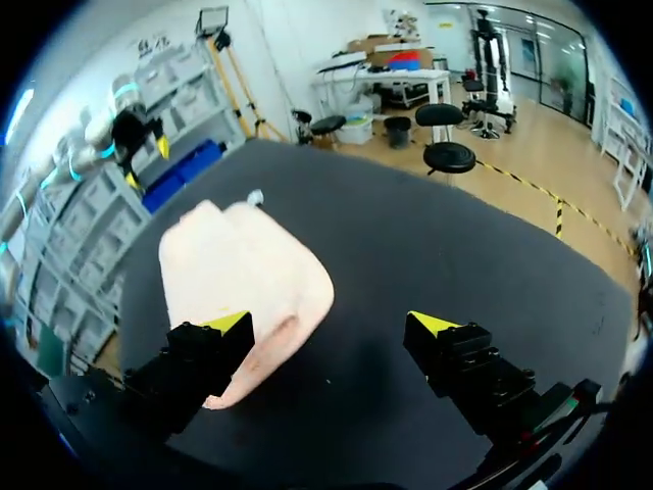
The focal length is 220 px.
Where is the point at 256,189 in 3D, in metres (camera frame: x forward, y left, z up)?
(0.476, 0.176, 0.127)

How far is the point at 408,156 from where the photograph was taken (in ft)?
5.342

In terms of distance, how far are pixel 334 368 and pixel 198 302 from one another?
0.662ft

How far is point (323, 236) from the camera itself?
0.301 metres

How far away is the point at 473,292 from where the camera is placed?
0.180 metres

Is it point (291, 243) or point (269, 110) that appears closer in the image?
point (291, 243)

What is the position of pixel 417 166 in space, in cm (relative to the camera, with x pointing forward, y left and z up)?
(150.7, -67.2, 59.3)

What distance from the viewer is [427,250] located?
0.764 feet

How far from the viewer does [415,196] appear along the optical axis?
296 millimetres

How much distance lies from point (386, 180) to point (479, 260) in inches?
8.06

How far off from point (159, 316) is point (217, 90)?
2.019 metres

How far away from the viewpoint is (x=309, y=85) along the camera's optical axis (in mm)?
2081

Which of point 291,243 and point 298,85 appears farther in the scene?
point 298,85

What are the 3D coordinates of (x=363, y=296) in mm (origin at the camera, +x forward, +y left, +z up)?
(223, -34, -57)

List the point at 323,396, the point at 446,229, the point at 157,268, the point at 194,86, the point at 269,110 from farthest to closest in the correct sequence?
the point at 269,110, the point at 194,86, the point at 157,268, the point at 446,229, the point at 323,396

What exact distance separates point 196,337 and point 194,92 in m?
2.211

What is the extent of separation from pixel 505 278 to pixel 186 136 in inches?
94.36

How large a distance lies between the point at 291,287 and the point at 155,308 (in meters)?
0.340

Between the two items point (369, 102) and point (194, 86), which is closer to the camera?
point (194, 86)

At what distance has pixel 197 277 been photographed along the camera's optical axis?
11.08 inches

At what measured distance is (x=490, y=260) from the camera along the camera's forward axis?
193 mm

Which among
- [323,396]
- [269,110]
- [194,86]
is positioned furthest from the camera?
[269,110]

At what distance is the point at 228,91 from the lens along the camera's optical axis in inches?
57.93
